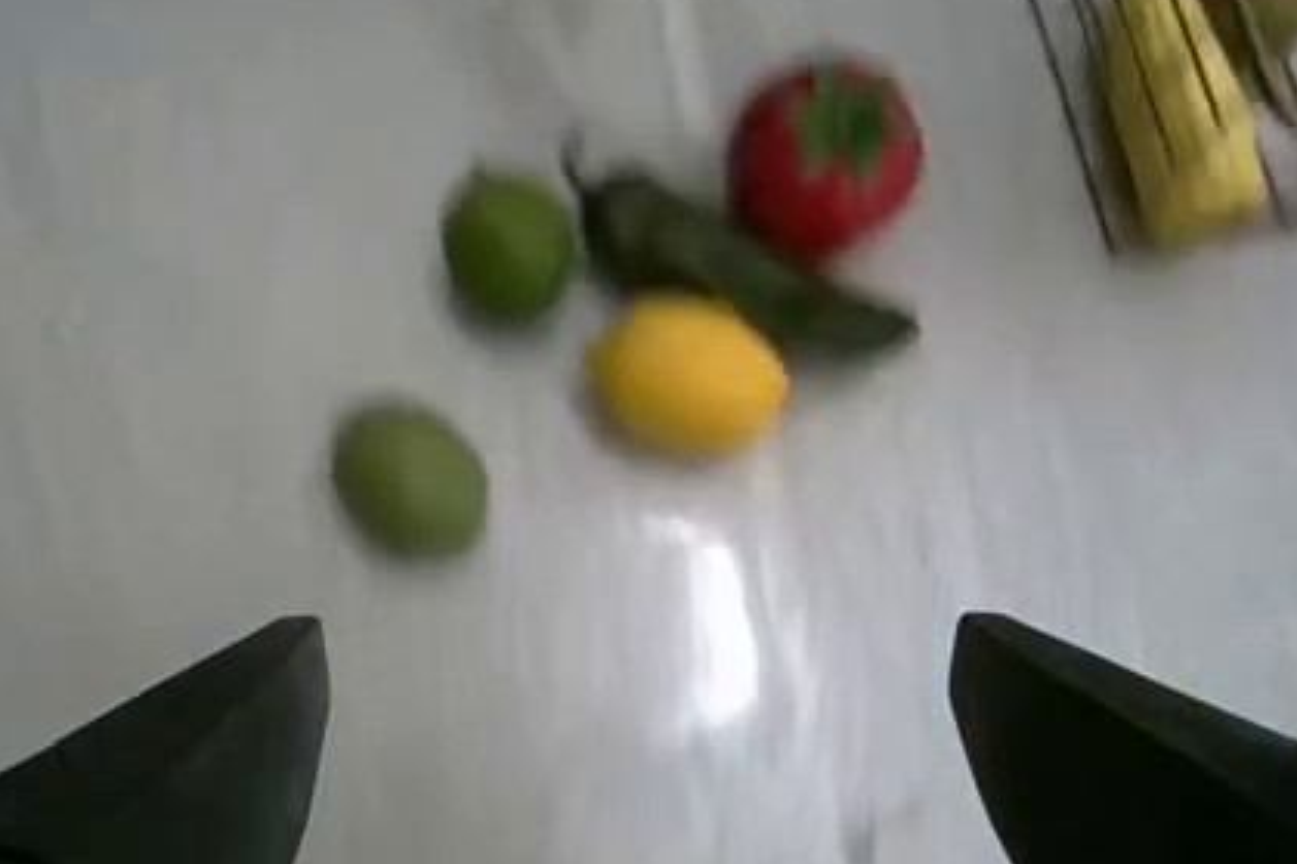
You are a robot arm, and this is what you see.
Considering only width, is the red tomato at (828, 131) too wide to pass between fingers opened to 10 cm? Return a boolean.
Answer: false
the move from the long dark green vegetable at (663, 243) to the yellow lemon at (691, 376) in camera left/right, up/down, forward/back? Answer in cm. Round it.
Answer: right 1 cm, down 5 cm, back 2 cm
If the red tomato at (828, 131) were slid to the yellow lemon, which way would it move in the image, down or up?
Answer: down
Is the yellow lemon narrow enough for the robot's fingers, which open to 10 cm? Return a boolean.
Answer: true
